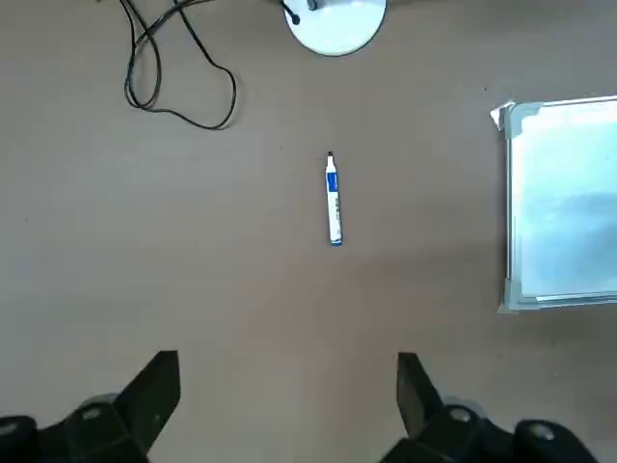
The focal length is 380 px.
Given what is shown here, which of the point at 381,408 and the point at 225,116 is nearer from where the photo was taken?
the point at 225,116

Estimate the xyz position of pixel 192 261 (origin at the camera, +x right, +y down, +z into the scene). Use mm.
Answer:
(-183, 39, 579)

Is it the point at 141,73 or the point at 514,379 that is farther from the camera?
the point at 514,379

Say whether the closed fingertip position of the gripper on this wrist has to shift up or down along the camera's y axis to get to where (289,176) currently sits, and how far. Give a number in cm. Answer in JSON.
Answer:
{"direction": "up", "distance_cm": 14.0}

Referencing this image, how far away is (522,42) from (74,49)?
2.081ft

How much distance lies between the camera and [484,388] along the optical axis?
588mm

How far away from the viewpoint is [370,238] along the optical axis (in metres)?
0.561

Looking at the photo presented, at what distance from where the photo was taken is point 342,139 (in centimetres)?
54.1

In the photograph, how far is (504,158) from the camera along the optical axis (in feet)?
1.752

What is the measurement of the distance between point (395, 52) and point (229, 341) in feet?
1.632

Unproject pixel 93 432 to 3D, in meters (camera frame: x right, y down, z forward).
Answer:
(-0.052, 0.047, 0.088)

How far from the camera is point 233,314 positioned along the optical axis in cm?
58.9

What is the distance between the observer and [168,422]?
2.041ft

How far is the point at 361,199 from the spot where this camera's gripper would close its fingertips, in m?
0.419

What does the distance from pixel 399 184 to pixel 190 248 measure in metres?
0.330

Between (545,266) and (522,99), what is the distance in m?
0.242

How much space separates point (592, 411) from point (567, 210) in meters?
0.326

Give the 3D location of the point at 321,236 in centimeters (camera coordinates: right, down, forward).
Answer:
(1.7, 0.0, 56.4)

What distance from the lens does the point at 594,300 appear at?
1.794 ft

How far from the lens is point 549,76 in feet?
1.684

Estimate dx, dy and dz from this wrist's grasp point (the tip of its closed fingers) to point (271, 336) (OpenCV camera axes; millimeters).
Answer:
(-53, 106, 435)

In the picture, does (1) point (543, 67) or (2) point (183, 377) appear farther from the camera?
(2) point (183, 377)

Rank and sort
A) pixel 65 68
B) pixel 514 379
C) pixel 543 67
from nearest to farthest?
pixel 543 67 → pixel 65 68 → pixel 514 379

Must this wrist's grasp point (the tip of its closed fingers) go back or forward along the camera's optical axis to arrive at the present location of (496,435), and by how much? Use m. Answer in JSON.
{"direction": "back", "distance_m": 0.060}

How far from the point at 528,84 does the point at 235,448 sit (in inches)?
28.35

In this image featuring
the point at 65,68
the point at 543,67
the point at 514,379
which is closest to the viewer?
the point at 543,67

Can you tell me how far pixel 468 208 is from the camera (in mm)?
547
